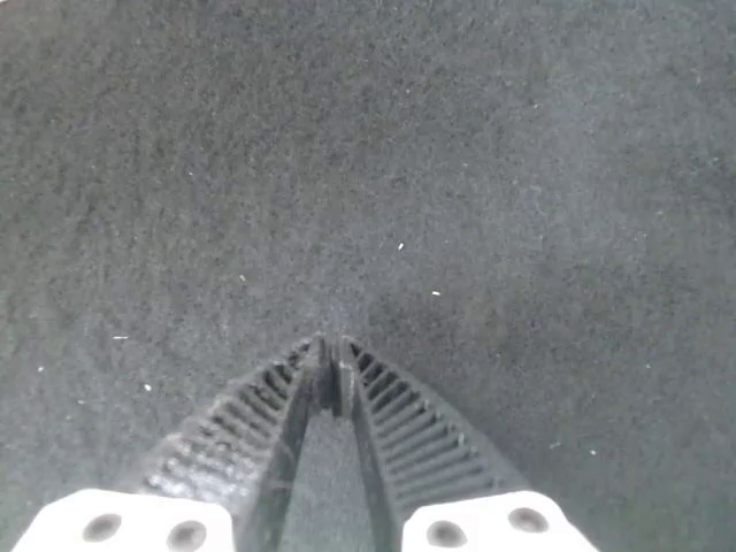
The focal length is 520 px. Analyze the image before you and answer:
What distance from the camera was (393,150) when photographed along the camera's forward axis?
0.506 feet

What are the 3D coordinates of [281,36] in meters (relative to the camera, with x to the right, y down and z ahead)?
(-0.024, -0.069, 0.157)

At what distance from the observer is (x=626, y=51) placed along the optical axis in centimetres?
15.6

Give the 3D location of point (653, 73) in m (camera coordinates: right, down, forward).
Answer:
(0.087, -0.058, 0.155)

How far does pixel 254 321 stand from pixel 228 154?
0.163ft

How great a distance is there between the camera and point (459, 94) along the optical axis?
15.6 centimetres

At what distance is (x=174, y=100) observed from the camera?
15.6cm

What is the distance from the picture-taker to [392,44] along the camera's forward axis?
157 millimetres

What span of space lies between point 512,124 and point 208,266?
0.322 ft

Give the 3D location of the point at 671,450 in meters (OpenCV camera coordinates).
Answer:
(0.087, 0.051, 0.147)

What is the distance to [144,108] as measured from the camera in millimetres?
156

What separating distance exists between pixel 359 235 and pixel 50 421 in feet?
0.34

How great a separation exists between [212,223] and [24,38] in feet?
0.27

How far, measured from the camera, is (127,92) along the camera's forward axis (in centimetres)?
15.6

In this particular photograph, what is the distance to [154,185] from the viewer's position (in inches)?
6.05

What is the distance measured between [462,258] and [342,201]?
0.127ft

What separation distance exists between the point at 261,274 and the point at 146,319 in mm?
35

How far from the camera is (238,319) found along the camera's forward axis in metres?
0.15
